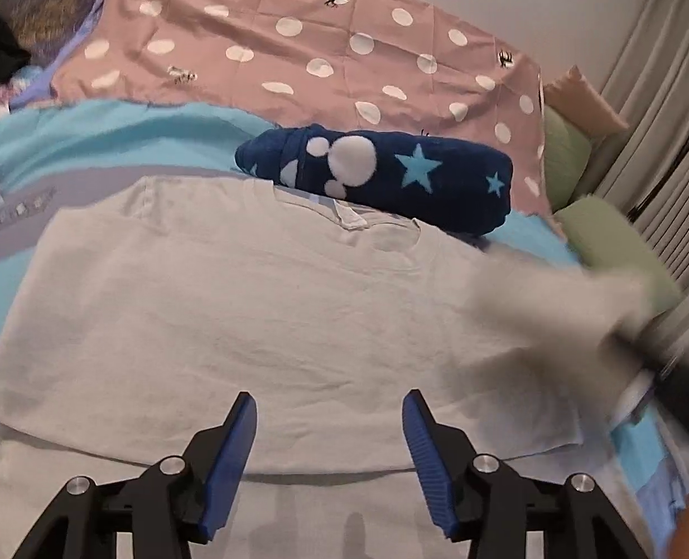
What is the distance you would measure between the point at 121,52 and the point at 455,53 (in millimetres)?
927

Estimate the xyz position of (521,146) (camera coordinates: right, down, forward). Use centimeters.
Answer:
(56.6, -43.5, 93.7)

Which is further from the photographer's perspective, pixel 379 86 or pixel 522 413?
pixel 379 86

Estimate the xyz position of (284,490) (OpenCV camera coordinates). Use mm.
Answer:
(-24, 86, 120)

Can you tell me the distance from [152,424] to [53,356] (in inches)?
2.57

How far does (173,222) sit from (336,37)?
82.0 centimetres

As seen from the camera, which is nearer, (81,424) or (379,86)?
(81,424)

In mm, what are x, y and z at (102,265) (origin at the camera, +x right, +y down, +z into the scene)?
(-145, -12, 170)

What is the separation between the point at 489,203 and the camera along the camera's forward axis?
0.379m

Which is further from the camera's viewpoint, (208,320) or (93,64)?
(93,64)

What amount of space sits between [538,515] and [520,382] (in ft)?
0.627

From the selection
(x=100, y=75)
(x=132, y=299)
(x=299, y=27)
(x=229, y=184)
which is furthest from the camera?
(x=299, y=27)

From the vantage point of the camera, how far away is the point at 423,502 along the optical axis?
13.2 cm

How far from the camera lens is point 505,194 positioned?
14.64 inches

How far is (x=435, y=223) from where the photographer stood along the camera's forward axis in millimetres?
407

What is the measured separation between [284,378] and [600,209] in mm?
1321

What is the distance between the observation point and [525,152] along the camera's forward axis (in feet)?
3.092

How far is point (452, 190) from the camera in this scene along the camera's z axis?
38.0cm

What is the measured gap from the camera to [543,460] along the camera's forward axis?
171 mm

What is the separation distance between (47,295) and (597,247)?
4.164 feet

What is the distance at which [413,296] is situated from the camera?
25.3 centimetres

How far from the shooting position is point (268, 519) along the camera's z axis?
0.108 m

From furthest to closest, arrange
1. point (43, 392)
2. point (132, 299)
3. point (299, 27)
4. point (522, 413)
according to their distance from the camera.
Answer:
1. point (299, 27)
2. point (522, 413)
3. point (132, 299)
4. point (43, 392)
